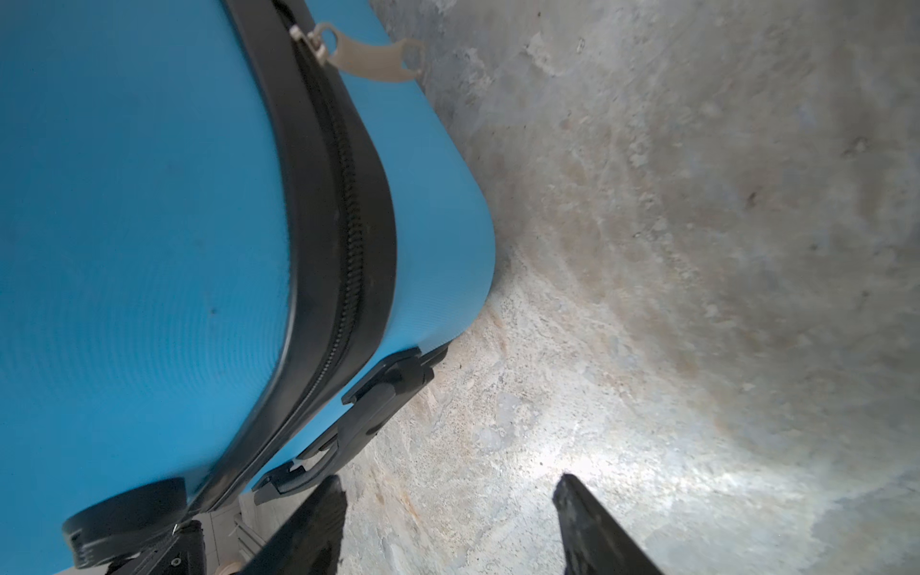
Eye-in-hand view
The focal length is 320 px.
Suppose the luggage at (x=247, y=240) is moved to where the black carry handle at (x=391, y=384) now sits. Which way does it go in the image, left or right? Right
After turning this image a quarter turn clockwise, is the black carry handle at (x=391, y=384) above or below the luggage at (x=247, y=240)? Below
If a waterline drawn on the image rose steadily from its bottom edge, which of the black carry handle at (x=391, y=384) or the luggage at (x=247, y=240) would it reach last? The luggage
